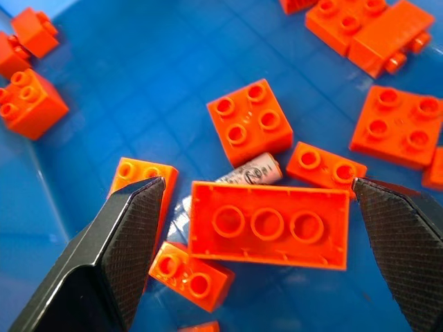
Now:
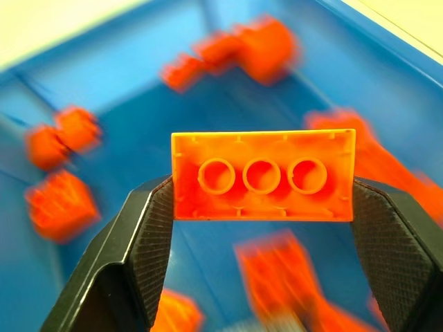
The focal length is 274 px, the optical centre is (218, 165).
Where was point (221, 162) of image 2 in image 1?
moved
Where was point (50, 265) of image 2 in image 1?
[27, 157]
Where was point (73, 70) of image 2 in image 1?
out of view
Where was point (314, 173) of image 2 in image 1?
moved
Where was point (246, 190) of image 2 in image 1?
moved
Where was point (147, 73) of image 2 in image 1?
out of view
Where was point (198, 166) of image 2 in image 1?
moved
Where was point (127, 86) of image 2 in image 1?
out of view
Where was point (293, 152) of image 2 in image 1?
moved
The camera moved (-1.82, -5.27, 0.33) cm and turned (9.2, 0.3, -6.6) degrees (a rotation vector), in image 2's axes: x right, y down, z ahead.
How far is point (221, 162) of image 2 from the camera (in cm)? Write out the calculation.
Same point in image 1: it moved, so can't triangulate
Depth ≈ 9.2 cm
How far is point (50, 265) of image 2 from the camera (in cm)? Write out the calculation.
Same point in image 1: (27, 157)
Lens distortion: small
Corrected for the turn = (27, 157) rotated by (-9.2, -0.3, 6.6) degrees = (24, 179)
Shift in y = 179 − 265 = -86 px
Pixels from centre = 179 − 165 = 14 px
Depth = (focal length × move down − pixels from centre × move ahead) / shift = (274 × (-5.27) − 14 × 0.33) / (-86) = (-1443.98 − 4.62) / (-86) = -1448.6 / (-86) = 16.8 cm
